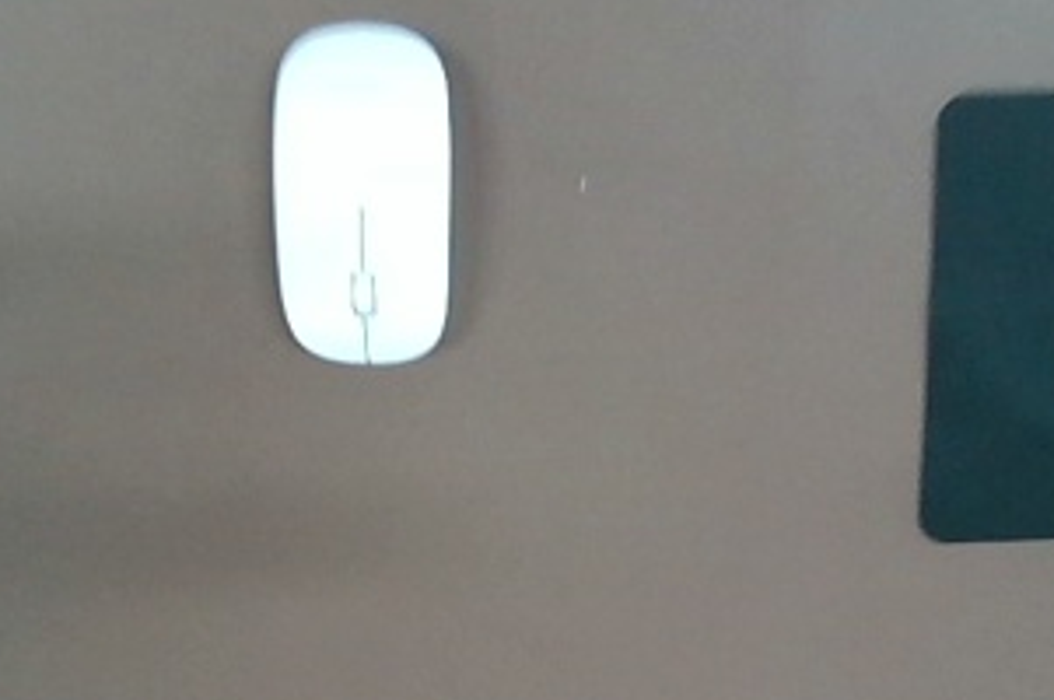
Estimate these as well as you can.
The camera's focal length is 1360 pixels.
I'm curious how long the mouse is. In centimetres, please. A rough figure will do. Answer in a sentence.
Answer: The longest side of the mouse is approximately 11 cm.
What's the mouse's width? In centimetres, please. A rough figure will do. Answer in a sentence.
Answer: The span of the mouse from edge to edge is 6 cm.
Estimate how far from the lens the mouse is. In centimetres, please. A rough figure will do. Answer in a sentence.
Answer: The estimated depth of the mouse from the camera is 45 cm.
